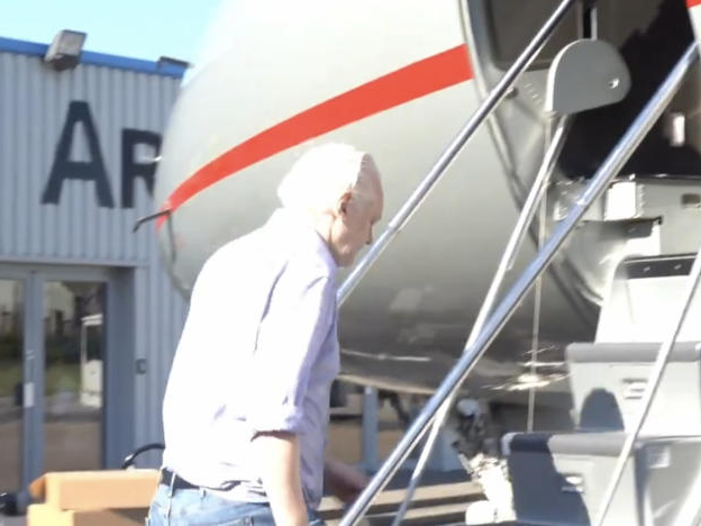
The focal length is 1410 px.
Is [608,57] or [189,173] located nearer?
[608,57]

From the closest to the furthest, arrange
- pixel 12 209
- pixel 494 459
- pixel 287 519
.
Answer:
pixel 287 519 → pixel 494 459 → pixel 12 209

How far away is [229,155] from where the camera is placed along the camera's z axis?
5.00 metres

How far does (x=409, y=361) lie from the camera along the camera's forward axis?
4896mm

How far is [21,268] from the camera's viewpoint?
1174cm

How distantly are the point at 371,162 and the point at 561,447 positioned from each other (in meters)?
0.97

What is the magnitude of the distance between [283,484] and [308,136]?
2180mm

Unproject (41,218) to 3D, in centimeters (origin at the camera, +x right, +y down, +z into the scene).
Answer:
(-256, -37, 1170)

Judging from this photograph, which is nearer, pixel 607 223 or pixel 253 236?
pixel 253 236

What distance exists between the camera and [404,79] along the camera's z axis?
3953mm

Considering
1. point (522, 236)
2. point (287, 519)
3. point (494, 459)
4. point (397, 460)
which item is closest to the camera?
point (287, 519)

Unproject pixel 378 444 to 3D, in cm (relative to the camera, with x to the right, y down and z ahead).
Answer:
(28, 185, 1443)

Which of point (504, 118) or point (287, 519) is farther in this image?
point (504, 118)

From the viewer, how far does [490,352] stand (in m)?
4.43

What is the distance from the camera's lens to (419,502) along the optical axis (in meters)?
8.52

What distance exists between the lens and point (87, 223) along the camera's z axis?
1202 cm

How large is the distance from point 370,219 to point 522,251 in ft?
4.14

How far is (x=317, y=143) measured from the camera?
4.37 meters

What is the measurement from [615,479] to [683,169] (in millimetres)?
1390

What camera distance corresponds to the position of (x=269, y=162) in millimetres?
4700

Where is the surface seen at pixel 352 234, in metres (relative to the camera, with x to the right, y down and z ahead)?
(0.00, -0.05, 2.60)

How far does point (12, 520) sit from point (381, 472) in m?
5.96

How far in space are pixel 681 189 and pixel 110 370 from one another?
9.12 m
